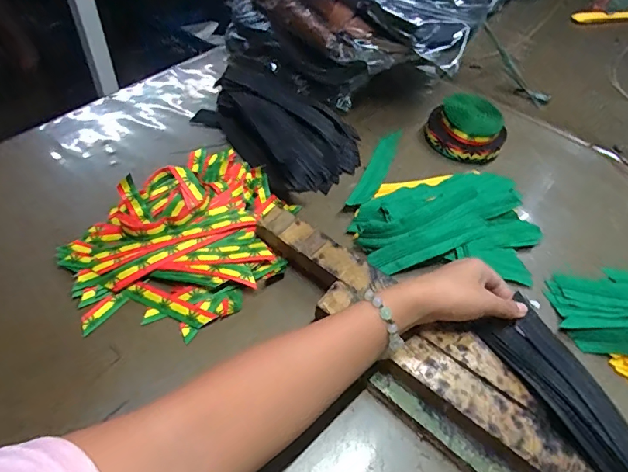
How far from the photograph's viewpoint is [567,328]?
1.540 feet

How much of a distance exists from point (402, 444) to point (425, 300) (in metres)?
0.130

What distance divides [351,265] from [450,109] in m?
0.327

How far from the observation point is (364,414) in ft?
1.297

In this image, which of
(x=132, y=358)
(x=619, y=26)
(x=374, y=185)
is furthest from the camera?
(x=619, y=26)

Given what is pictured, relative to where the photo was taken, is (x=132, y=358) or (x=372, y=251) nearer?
(x=132, y=358)

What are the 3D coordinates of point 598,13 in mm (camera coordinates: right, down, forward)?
(710, -555, 1101)

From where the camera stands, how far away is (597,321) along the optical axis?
463mm

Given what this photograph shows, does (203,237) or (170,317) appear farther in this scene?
(203,237)

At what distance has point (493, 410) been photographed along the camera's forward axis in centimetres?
36.6

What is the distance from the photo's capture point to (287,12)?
664mm

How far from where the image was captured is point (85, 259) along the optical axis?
474 mm

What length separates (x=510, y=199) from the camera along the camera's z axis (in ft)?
1.816

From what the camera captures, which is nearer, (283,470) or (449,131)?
(283,470)

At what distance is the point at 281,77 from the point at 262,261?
0.354 m

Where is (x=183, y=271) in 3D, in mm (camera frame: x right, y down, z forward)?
(-136, 37, 460)

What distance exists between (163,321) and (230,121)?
316 millimetres

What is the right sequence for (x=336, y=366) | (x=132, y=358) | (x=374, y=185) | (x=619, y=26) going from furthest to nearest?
1. (x=619, y=26)
2. (x=374, y=185)
3. (x=132, y=358)
4. (x=336, y=366)

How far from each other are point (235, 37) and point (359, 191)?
376mm

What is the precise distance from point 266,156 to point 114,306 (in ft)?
0.890

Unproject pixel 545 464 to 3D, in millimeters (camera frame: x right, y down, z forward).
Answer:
(180, 178, 343)

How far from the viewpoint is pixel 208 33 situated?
197.5 cm

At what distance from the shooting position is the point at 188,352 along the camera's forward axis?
1.397 feet
